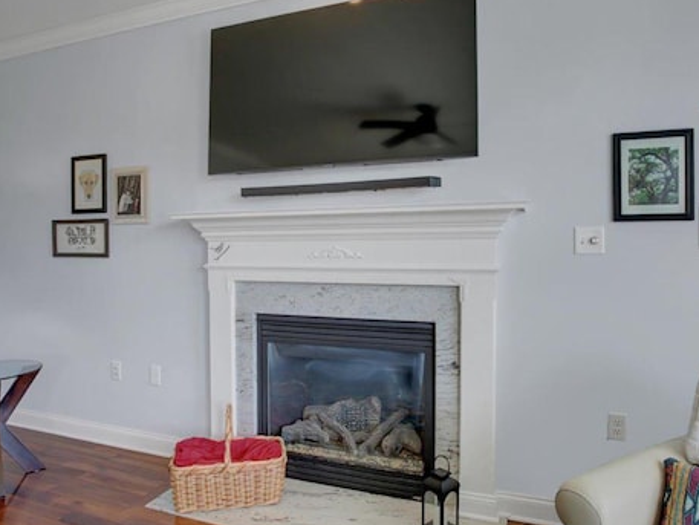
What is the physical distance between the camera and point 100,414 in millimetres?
3318

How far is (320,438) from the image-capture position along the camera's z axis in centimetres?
276

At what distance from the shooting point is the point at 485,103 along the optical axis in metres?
2.35

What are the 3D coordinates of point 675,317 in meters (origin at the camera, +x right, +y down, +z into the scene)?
(1.28, 0.22, 2.10)

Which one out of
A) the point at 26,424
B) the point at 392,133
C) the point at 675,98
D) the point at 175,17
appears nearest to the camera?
the point at 675,98

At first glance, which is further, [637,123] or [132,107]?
[132,107]

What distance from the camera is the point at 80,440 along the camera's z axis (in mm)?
3344

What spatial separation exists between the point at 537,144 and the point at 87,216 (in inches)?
104

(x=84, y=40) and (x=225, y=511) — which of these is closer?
(x=225, y=511)

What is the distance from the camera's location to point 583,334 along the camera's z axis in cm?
224

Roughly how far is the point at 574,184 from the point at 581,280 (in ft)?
1.33

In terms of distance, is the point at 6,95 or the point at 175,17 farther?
the point at 6,95

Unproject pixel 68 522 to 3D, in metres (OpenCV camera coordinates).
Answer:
(-1.22, 1.13, 2.35)

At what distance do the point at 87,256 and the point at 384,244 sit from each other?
1.95 metres

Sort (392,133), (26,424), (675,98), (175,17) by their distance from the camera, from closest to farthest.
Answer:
1. (675,98)
2. (392,133)
3. (175,17)
4. (26,424)

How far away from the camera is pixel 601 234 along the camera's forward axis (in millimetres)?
2193

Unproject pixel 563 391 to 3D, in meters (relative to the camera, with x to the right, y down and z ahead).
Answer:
(0.91, 0.54, 2.28)

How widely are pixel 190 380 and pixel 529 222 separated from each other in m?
2.00

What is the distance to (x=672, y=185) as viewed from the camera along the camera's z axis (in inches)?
82.1

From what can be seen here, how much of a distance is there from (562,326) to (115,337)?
2512 millimetres

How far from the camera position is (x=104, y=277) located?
3.25 meters

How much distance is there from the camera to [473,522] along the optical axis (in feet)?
7.64

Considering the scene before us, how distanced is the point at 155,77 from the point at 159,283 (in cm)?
118
